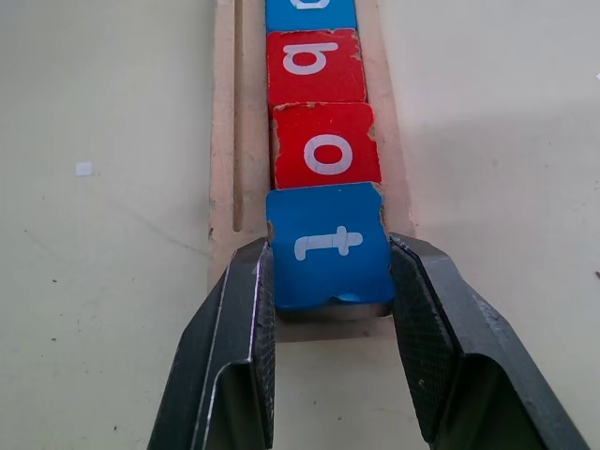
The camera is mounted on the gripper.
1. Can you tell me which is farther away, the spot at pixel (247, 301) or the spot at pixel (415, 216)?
Depth comparison of the spot at pixel (247, 301) and the spot at pixel (415, 216): the farther is the spot at pixel (415, 216).
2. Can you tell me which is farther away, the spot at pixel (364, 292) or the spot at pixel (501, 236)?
Depth comparison of the spot at pixel (364, 292) and the spot at pixel (501, 236): the farther is the spot at pixel (501, 236).
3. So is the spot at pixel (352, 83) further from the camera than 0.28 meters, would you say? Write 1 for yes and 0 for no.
0
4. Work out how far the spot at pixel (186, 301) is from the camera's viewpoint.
Measured from the camera, the spot at pixel (186, 301) is 0.11 meters away.
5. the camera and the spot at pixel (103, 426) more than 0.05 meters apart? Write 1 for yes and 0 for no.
1
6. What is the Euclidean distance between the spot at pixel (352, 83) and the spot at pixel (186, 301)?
The direct distance between the spot at pixel (352, 83) and the spot at pixel (186, 301) works out to 0.08 meters.
